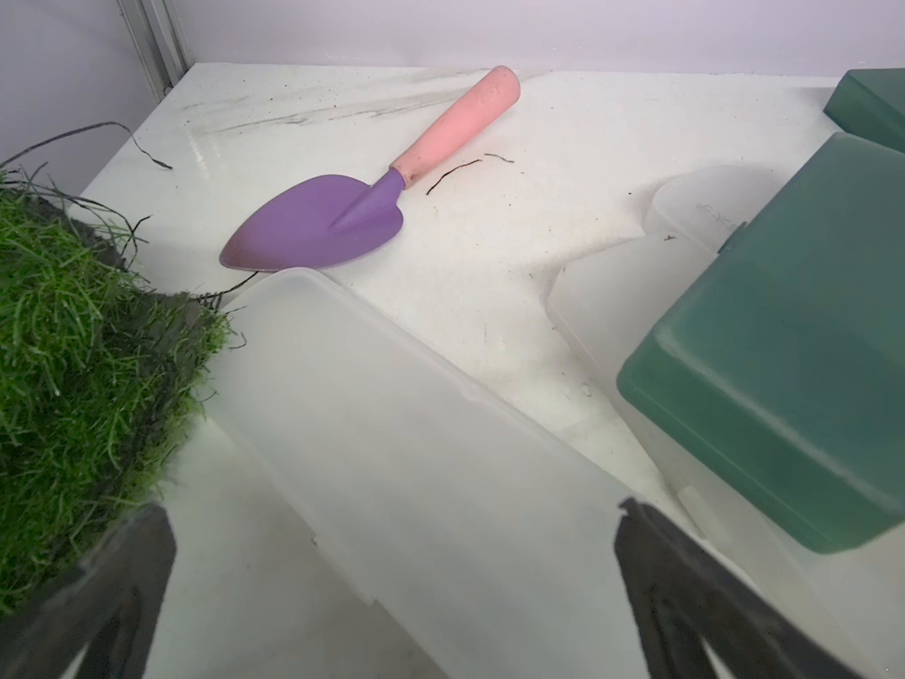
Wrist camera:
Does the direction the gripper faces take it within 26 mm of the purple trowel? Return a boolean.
False
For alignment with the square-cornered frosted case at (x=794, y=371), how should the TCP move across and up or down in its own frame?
119 mm right and 1 mm up should do it.
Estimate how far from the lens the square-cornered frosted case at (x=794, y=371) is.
137 mm.
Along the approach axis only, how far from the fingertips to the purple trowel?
Still 178 mm.
